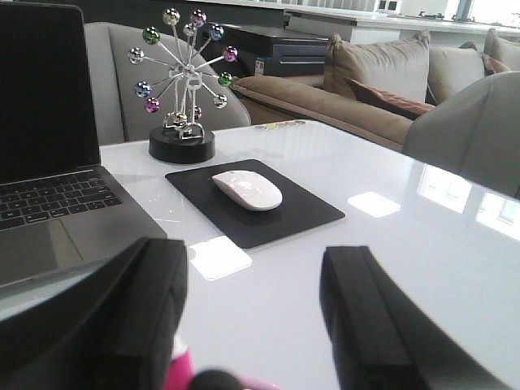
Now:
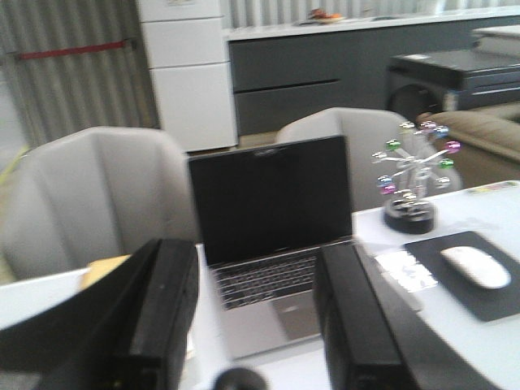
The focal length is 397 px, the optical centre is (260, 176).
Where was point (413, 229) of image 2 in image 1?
[185, 158]
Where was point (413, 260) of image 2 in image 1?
[174, 189]
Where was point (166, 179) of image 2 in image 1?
out of view
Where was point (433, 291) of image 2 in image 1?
[190, 220]
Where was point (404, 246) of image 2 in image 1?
[167, 176]
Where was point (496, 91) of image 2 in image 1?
[300, 62]
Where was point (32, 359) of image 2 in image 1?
on the gripper
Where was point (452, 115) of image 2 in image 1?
[258, 78]
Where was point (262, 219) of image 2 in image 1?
out of view
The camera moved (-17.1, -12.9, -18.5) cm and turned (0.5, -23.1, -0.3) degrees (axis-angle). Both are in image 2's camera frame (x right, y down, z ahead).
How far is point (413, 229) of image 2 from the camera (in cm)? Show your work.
Match in image 1: (185, 158)
Lens distortion: small
With the camera's turn undone = (185, 158) rotated by (-0.5, 23.1, 0.3) degrees = (347, 161)
Parallax in y = 161 − 229 = -68 px
Pixels from centre = 161 − 176 = -15 px
Depth = (focal length × move down − pixels from centre × move ahead) ÷ parallax = (397 × (-12.9) − (-15) × (-18.5)) ÷ (-68) = (-5121.3 − 277.5) ÷ (-68) = -5398.8 ÷ (-68) = 79.4 cm
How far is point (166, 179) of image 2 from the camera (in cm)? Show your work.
Match in image 1: out of view, so can't triangulate
Estimated depth ≈ 101.0 cm
